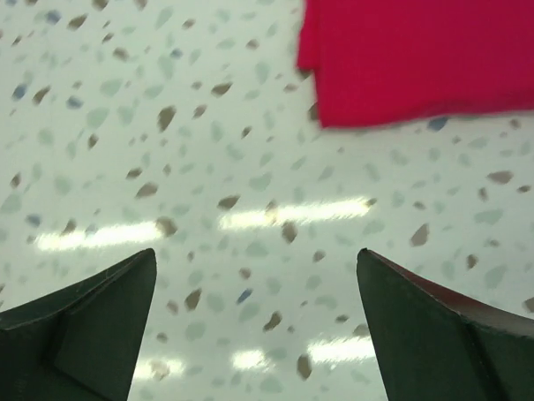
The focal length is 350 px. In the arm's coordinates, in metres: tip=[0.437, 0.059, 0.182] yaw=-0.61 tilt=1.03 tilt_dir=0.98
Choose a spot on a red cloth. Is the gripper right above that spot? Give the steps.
Red cloth: at (389, 61)
Where the gripper would land: (265, 265)
Error right in the image: about 0.116 m
Error up in the image: about 0.183 m
Image right, in the arm's axes = (cos(yaw), sin(yaw)) = (cos(-0.61), sin(-0.61)) = (0.820, -0.573)
Image up, in the arm's axes = (-sin(yaw), cos(yaw)) = (0.573, 0.820)
Move = error right * image right + error up * image up = 0.116 * (0.820, -0.573) + 0.183 * (0.573, 0.820) = (0.200, 0.084) m
New position = tip + move = (0.437, 0.059) + (0.200, 0.084) = (0.637, 0.143) m
Length of the move = sqrt(0.200^2 + 0.084^2) = 0.217 m
Lined up (within 0.02 m)? 0.217 >= 0.02, so no
